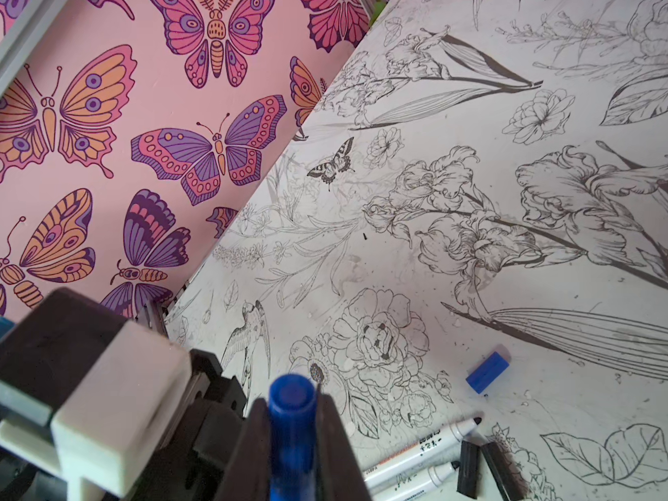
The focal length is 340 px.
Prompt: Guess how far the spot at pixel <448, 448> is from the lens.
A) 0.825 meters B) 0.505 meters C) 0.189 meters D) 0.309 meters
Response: D)

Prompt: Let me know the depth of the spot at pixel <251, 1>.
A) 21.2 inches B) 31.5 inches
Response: A)

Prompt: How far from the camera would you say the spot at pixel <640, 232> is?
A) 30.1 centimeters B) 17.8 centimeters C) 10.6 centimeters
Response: A)

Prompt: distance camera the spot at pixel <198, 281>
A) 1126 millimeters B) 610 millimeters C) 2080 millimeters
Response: B)

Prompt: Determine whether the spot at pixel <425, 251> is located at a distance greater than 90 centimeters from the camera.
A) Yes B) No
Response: B)

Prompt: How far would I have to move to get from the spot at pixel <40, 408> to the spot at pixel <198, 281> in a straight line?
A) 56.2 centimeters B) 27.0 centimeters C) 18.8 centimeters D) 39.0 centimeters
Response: A)

